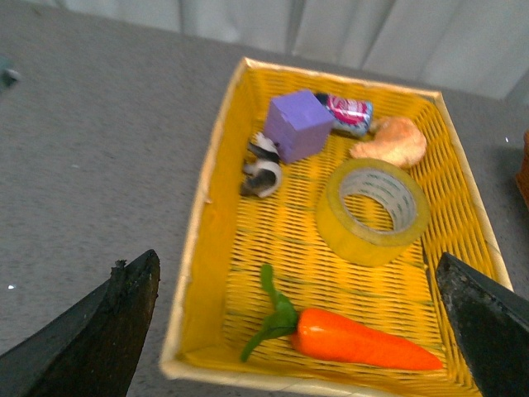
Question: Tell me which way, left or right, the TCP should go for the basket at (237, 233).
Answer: left

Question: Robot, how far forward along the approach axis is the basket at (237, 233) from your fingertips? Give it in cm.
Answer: 20.9

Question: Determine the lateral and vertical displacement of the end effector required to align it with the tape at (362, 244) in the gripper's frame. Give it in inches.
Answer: right by 3.3 and down by 4.9

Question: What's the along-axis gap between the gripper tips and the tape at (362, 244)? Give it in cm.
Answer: 17.5

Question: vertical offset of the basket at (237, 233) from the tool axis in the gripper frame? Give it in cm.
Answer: down by 13.7

